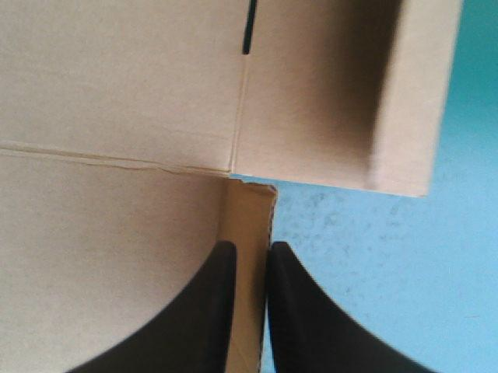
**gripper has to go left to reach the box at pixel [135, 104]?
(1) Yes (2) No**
1

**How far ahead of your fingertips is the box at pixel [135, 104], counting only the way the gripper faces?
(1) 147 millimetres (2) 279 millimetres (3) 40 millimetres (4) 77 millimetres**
4

